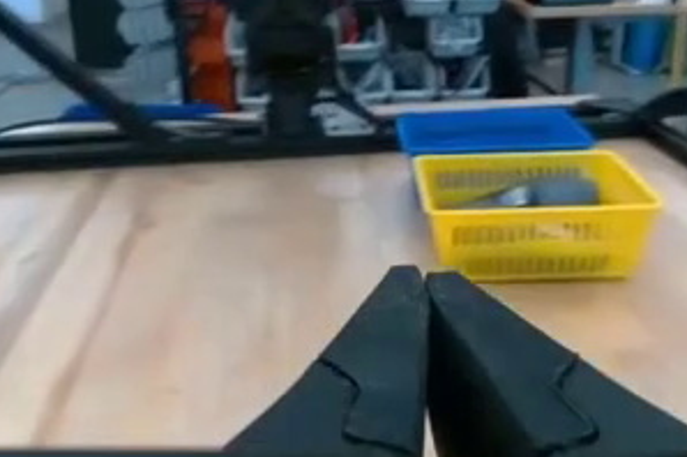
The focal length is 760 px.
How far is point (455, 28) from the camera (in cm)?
211.2
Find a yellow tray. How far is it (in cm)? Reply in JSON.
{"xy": [538, 243], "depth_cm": 46.6}
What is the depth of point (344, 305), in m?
0.46
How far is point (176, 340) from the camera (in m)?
0.43
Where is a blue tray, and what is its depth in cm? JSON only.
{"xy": [538, 128], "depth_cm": 63.8}
